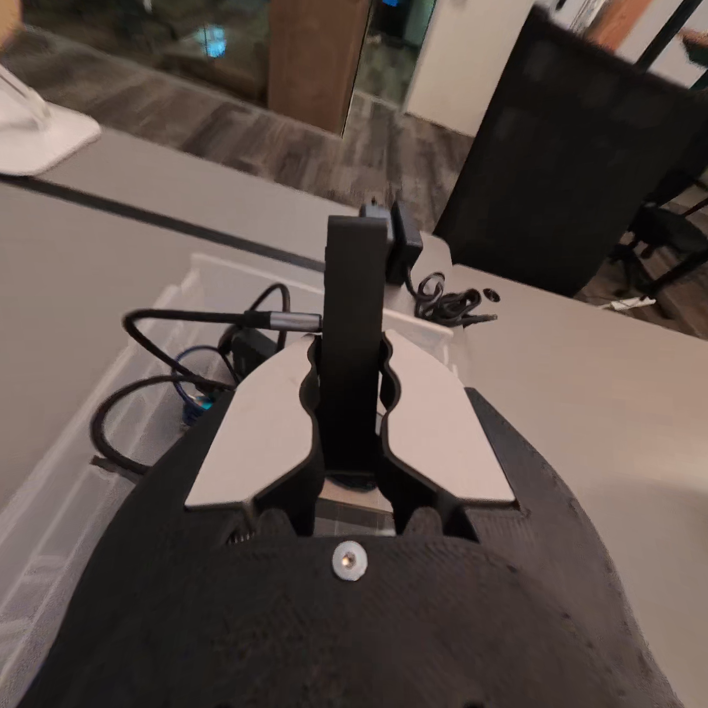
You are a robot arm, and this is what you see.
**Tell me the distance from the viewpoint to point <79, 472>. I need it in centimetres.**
14.4 centimetres.

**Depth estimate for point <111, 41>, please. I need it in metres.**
2.204 metres.

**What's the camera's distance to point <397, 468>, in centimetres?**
7.0 centimetres.

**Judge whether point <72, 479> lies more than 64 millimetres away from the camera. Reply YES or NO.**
YES.

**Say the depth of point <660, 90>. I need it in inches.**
20.7 inches.

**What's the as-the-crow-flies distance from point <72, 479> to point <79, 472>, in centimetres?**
0.4 centimetres.

